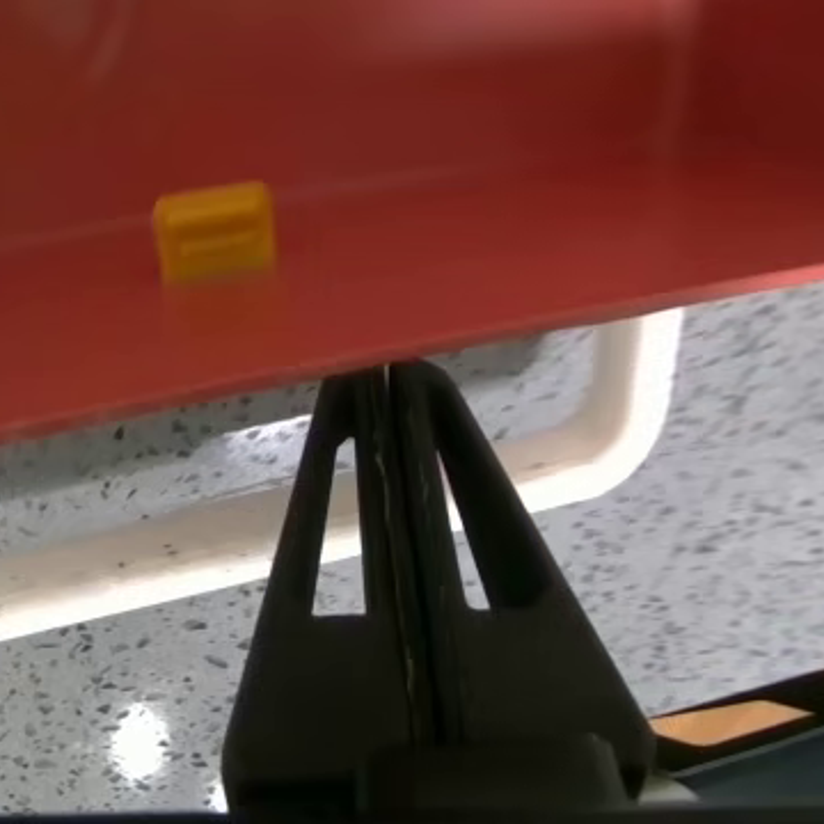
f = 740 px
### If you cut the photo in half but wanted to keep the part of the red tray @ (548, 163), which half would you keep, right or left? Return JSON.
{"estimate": "right"}

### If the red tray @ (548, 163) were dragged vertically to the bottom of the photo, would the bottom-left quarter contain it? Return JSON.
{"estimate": "no"}

